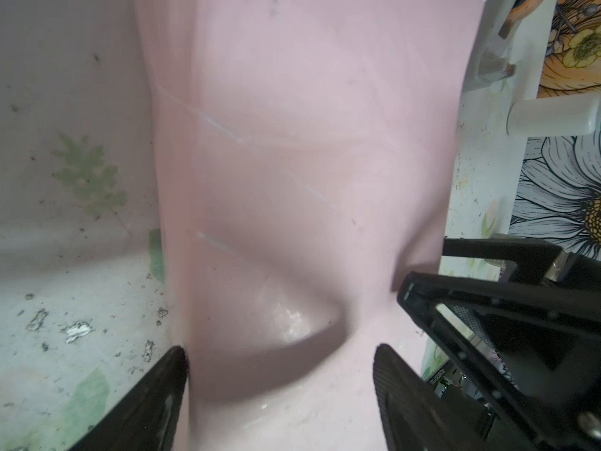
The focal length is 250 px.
Tell me which of the spot at pixel (260, 32) and the spot at pixel (86, 249) is more distant from the lens.
The spot at pixel (86, 249) is further away.
What depth would a depth sensor at the camera report for the spot at pixel (66, 185)? Roughly is fine.
Roughly 101 mm from the viewpoint.
Is it the spot at pixel (87, 410) or the spot at pixel (42, 127) that's closer to the camera?
I'd say the spot at pixel (42, 127).
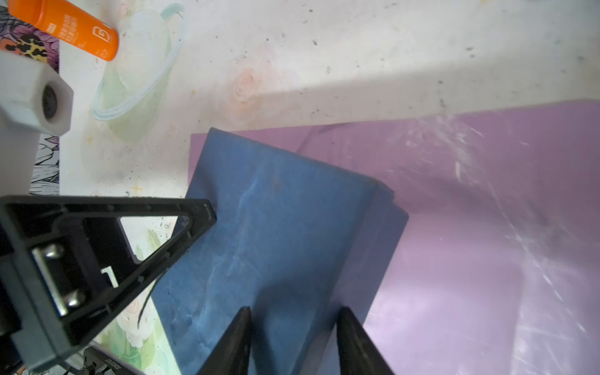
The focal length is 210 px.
Tell me which of the spot at pixel (425, 99) and the spot at pixel (182, 200) is more distant from the lens.
The spot at pixel (425, 99) is further away.
What depth would a depth sensor at the camera report for the spot at pixel (396, 27)? Roughly is fine.
Roughly 172 mm from the viewpoint.
Is it the spot at pixel (347, 363) or the spot at pixel (467, 362) that's closer to the camera?
I'd say the spot at pixel (347, 363).
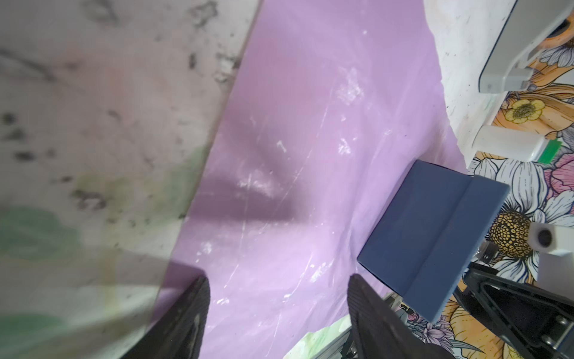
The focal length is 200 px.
Tell me which of the spot at pixel (426, 216) and the spot at pixel (224, 342) is more distant from the lens.
The spot at pixel (426, 216) is further away.
What depth would a depth sensor at the camera report for the spot at pixel (497, 105)? Roughly is fine.
Roughly 454 mm from the viewpoint.
Is it the spot at pixel (268, 59) or the spot at pixel (411, 302) that's closer to the camera?
I'd say the spot at pixel (268, 59).
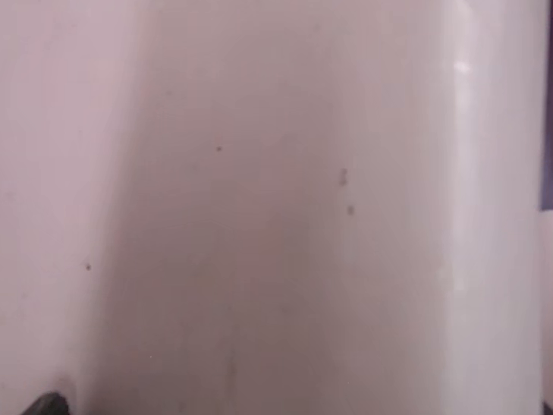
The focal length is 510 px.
Tell me which of the spot at pixel (355, 414) and the spot at pixel (53, 129) is more distant from the lens.
The spot at pixel (53, 129) is further away.
What depth would a depth sensor at the camera report for the spot at pixel (448, 96)? Roughly is fine.
Roughly 64 mm from the viewpoint.
